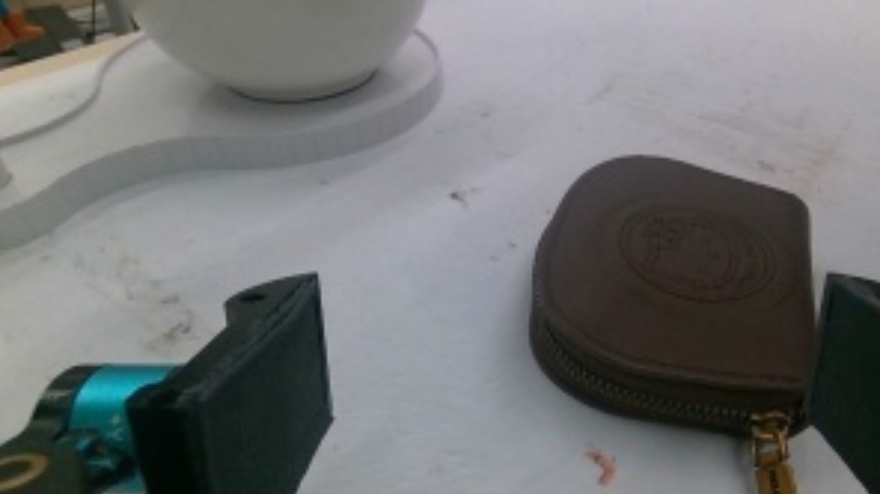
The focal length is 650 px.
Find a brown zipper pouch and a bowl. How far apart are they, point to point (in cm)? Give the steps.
Brown zipper pouch: at (670, 325), depth ≈ 18.0 cm
Bowl: at (286, 22), depth ≈ 25.4 cm
Difference across the image ≈ 17.7 cm
Depth difference = 25.4 - 18.0 = 7.4 cm
Distance = √(difference across the image² + depth difference²) = √(17.7² + 7.4²) = 19.2 cm
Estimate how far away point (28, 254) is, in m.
0.233
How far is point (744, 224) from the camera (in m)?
0.216
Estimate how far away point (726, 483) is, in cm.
17.4
